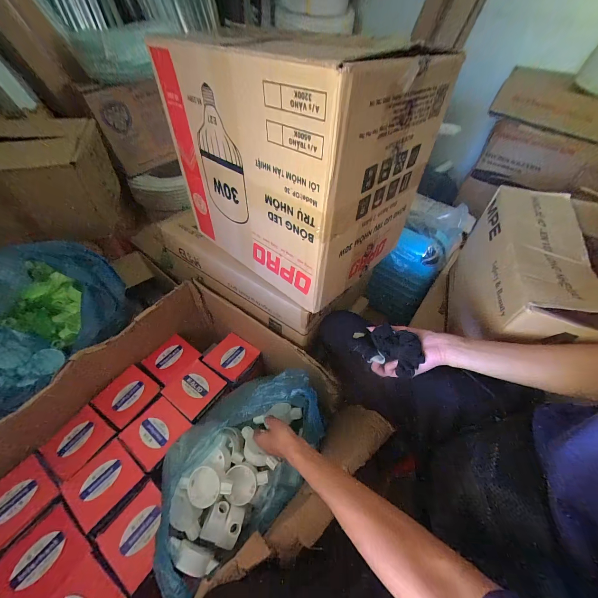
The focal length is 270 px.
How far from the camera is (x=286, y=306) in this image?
561 millimetres

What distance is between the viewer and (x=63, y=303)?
2.282ft

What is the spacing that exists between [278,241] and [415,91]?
0.959 ft

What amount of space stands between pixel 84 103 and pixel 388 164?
5.535 feet

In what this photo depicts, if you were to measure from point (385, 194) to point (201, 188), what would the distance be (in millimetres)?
378

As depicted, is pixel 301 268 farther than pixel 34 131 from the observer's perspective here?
No

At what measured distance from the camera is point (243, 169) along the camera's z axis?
0.439m

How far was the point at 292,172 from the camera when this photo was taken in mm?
372

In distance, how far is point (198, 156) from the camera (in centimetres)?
51.1

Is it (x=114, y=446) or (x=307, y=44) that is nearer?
(x=307, y=44)

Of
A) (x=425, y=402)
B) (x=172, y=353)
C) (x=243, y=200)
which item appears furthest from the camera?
(x=172, y=353)

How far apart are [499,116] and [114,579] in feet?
6.360

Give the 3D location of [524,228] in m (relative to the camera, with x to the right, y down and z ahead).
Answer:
(0.519, -0.161, 0.610)

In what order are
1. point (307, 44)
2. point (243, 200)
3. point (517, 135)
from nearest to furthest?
point (307, 44)
point (243, 200)
point (517, 135)

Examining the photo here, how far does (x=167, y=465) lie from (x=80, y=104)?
1.729m

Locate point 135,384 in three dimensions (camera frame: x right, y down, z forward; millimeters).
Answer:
(-420, 220, 682)

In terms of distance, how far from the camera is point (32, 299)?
27.99 inches

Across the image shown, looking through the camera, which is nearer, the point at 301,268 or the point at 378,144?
the point at 378,144

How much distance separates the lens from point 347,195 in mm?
376

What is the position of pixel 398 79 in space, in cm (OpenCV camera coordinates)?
(12.0, -26.4, 31.9)

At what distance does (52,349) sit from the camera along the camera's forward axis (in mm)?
676

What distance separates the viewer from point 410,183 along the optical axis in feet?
1.725

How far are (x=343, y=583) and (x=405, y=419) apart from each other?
11.24 inches
